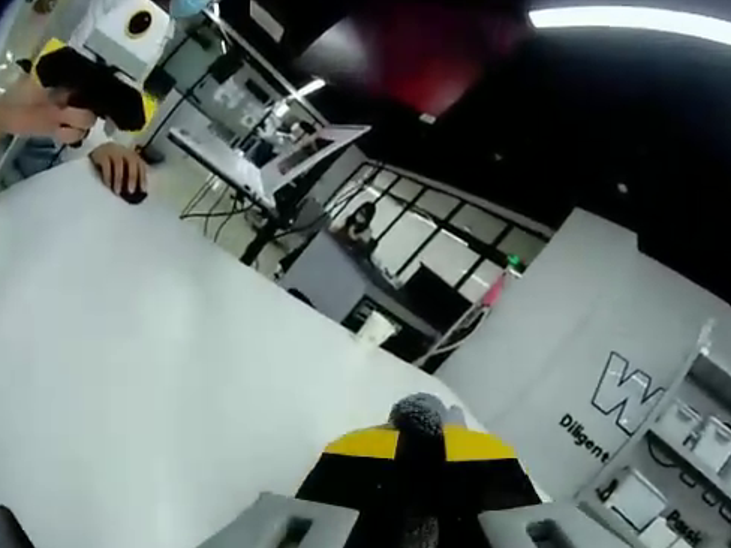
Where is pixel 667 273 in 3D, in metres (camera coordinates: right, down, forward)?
(2.641, -0.032, 1.860)

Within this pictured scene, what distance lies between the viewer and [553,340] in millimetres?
2271

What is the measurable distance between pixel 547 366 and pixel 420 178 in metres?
4.352

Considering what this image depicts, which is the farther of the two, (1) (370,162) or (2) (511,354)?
(1) (370,162)

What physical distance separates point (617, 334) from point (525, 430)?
3.741ft

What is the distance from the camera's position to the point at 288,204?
2.450ft

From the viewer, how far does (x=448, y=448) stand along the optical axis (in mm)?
85

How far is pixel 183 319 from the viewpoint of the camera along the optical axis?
0.322 m

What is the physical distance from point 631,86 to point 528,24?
1760 mm

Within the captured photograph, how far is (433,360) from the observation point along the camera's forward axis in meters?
2.827

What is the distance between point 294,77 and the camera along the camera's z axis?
549.4cm

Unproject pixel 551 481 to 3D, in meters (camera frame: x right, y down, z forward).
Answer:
(1.395, 1.645, 1.772)

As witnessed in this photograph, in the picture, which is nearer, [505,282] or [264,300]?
[264,300]

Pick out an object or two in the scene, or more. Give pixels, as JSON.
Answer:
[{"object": "table", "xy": [140, 355]}, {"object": "towel", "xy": [420, 545]}]

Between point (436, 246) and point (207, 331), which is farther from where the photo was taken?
point (436, 246)

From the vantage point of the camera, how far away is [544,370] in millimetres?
2218

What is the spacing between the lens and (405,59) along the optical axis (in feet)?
1.861

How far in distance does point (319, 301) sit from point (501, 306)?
1.590m
